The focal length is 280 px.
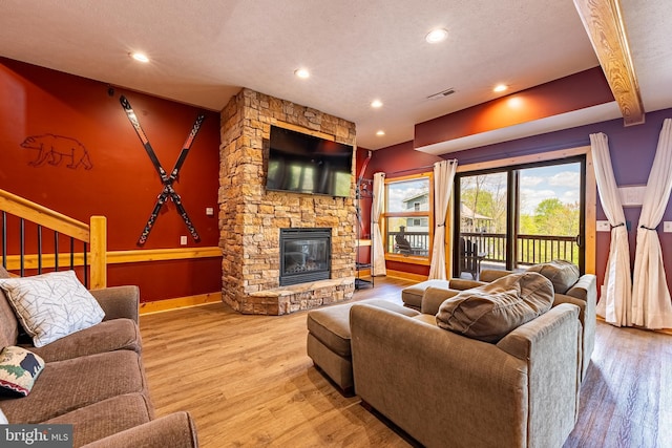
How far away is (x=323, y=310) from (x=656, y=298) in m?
3.59

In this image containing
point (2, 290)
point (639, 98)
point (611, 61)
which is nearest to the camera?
point (2, 290)

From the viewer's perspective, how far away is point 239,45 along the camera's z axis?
256 cm

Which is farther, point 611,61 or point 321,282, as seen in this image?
point 321,282

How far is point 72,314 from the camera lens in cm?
165

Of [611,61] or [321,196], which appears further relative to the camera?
[321,196]

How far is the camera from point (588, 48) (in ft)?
8.23

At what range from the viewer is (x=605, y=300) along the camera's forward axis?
3.32 metres

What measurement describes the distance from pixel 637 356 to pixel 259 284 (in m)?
3.82

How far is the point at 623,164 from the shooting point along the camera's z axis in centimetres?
326

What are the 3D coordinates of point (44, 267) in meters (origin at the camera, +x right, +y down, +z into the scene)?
(-3.13, 0.46, 3.00)

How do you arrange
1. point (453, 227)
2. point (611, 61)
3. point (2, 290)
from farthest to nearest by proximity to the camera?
point (453, 227)
point (611, 61)
point (2, 290)

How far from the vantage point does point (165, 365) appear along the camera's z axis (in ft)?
7.47

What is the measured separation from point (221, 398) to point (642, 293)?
13.9 feet

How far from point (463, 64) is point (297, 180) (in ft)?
7.64

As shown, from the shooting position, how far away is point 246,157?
3453 mm

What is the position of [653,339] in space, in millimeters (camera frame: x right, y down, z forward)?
(3159, 1149, 2779)

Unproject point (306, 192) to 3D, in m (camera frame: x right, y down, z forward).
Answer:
(-0.43, -0.45, 3.97)

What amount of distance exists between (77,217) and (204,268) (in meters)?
1.51

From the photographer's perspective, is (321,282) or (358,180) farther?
(358,180)

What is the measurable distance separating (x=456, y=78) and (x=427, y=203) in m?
2.69

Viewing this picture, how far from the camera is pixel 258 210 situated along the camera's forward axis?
11.8 ft

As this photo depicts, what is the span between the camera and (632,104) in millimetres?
2773
